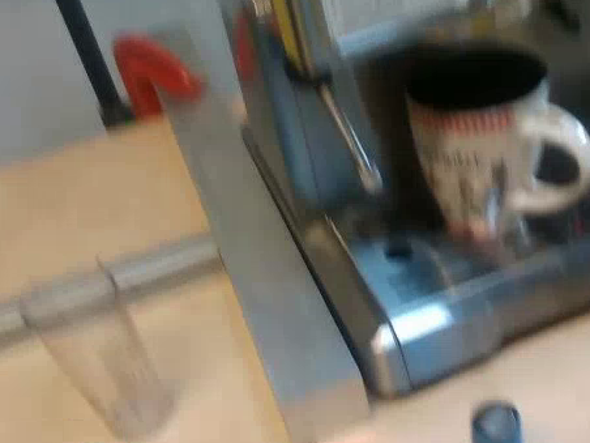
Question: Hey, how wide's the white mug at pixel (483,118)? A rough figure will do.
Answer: 8 cm.

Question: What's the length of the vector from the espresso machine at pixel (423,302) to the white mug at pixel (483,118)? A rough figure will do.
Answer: 11 cm.

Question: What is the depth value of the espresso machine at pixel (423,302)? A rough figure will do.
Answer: 48 cm.

